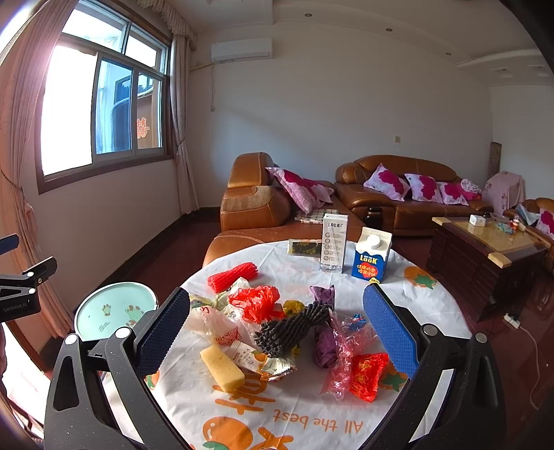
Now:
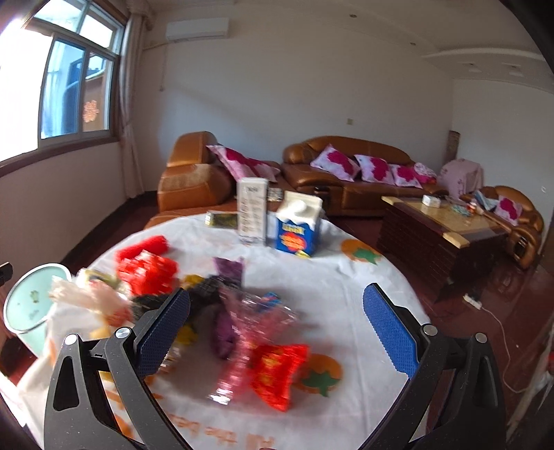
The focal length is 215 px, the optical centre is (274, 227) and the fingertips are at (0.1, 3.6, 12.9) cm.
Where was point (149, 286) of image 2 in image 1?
[263, 312]
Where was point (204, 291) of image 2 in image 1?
[313, 316]
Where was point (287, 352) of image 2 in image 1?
[375, 358]
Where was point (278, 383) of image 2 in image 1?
[370, 381]
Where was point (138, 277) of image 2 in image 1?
[254, 304]
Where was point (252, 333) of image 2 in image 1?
[351, 345]
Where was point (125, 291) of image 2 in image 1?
[231, 314]
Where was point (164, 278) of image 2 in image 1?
[272, 304]
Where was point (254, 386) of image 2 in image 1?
[352, 385]
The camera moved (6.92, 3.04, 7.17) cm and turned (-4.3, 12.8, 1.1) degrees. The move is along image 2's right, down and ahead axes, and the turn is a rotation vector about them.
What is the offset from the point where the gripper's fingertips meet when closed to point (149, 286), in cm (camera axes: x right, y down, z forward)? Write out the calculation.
Same point in image 1: (263, 312)
Lens distortion: too large to triangulate
Depth by eye ≈ 21.1 cm
Right of the camera ≈ -14.5 cm
Down from the camera ≈ 6.8 cm
From the fingertips = (right, down, depth) − fingertips = (-14.5, 6.8, 21.1) − (0.1, 3.6, 12.9) = (-14.6, 3.2, 8.2) cm
Between the fingers? no
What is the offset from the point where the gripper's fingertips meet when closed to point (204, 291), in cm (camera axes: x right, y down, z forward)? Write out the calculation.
Same point in image 1: (313, 316)
Lens distortion: too large to triangulate
Depth by eye ≈ 22.1 cm
Right of the camera ≈ -7.7 cm
Down from the camera ≈ 7.2 cm
From the fingertips = (right, down, depth) − fingertips = (-7.7, 7.2, 22.1) − (0.1, 3.6, 12.9) = (-7.8, 3.6, 9.2) cm
Between the fingers? no
